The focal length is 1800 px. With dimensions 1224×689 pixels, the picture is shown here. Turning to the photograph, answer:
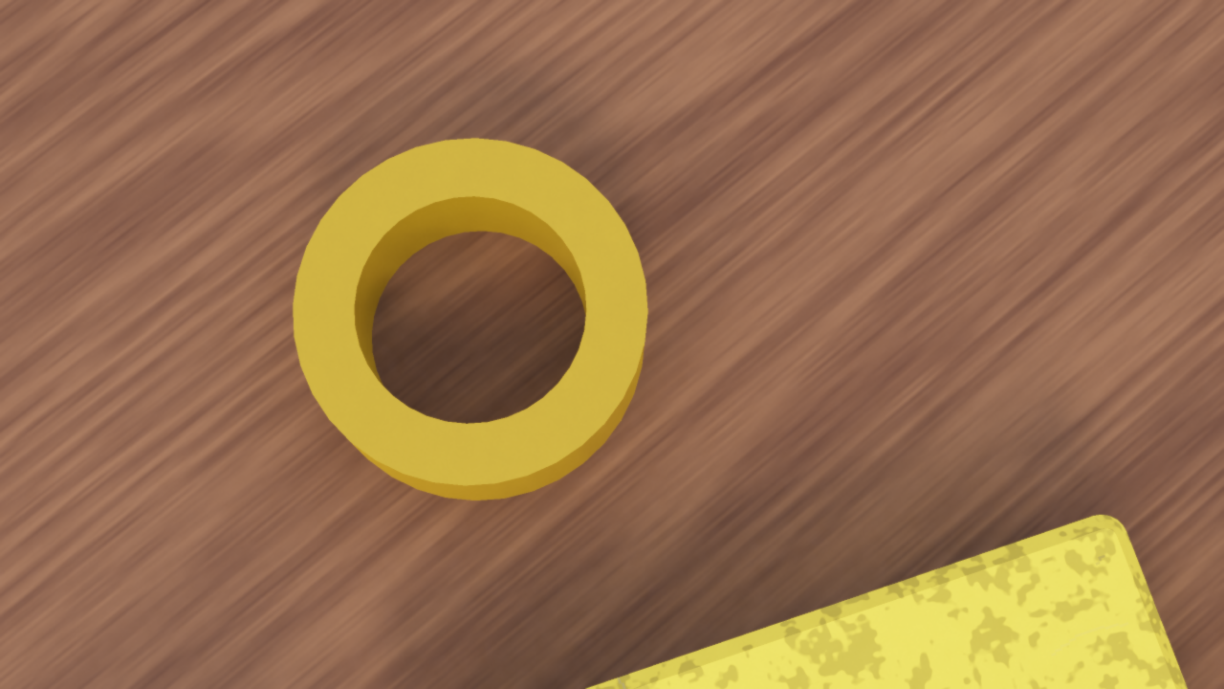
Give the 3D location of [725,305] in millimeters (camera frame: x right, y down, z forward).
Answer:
(17, -6, 267)

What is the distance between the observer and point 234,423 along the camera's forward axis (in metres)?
0.26

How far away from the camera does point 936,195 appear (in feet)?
0.89

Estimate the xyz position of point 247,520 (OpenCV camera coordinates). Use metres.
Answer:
(-0.053, 0.025, 0.261)

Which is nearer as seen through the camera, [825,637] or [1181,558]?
[825,637]

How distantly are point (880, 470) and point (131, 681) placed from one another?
112 millimetres

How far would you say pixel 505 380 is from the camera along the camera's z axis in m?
0.27

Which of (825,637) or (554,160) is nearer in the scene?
(825,637)

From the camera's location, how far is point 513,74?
27.4 centimetres

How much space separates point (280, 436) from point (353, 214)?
0.04m

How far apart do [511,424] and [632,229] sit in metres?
0.04

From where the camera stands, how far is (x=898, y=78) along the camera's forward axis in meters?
0.27

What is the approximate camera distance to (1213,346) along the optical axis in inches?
10.49

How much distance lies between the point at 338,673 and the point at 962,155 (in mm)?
120

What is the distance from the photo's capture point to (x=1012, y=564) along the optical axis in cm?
23.3

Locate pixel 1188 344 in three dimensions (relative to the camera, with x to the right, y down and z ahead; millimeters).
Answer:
(85, 0, 267)

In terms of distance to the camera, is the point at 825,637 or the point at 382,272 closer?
the point at 825,637

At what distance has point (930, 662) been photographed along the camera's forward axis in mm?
231

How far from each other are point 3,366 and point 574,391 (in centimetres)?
8.7

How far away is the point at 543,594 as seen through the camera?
0.26 m
